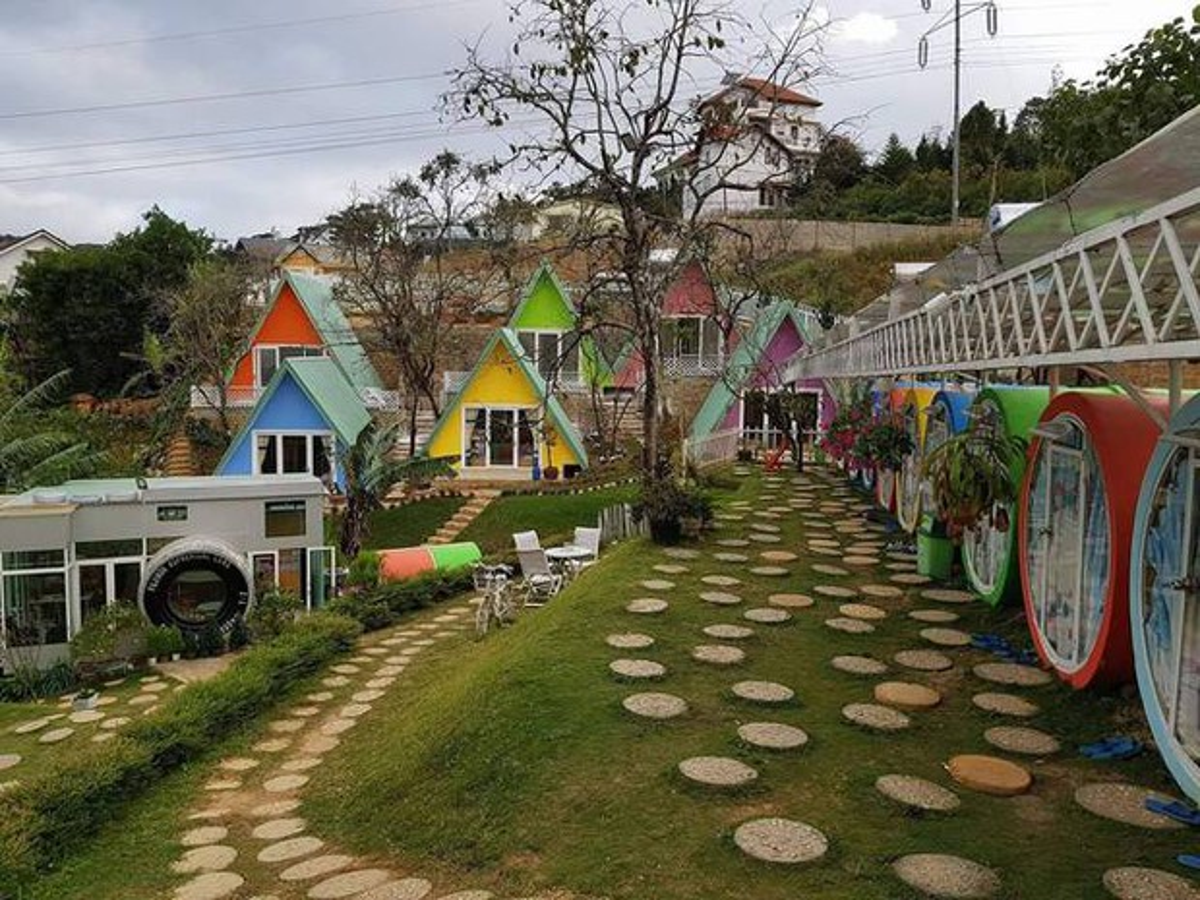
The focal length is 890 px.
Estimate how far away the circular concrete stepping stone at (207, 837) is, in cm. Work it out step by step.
Endpoints: (180, 840), (228, 832)
Physical span ≈ 37.9 cm
Span in the image = √((228 - 180)² + (840 - 832)²) = 49 px
Depth = focal length × physical span / span in the image = 890 × 37.9 / 49 = 688.4 cm
